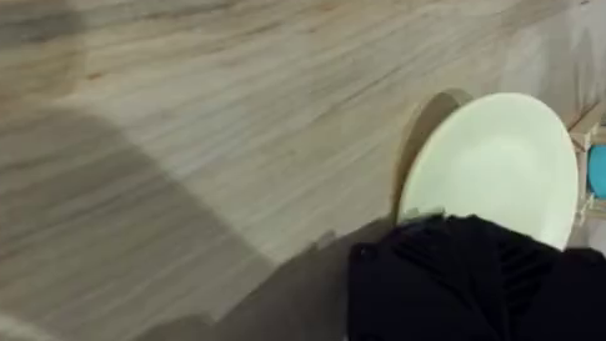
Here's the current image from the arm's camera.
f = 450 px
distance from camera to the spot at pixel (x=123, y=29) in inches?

About 4.2 inches.

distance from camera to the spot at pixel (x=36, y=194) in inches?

About 3.8 inches.

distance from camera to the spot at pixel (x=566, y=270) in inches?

About 5.7 inches.

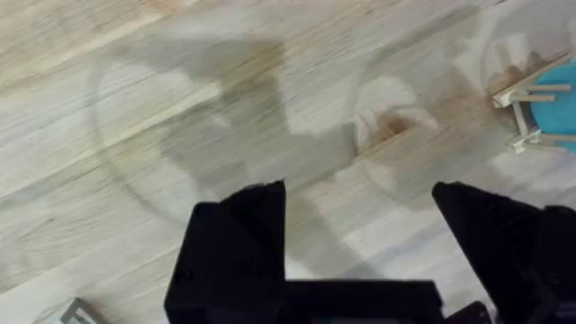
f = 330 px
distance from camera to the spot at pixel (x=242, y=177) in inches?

About 15.2 inches.

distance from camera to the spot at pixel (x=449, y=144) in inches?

About 16.7 inches.

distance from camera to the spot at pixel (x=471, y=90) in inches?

About 16.3 inches.

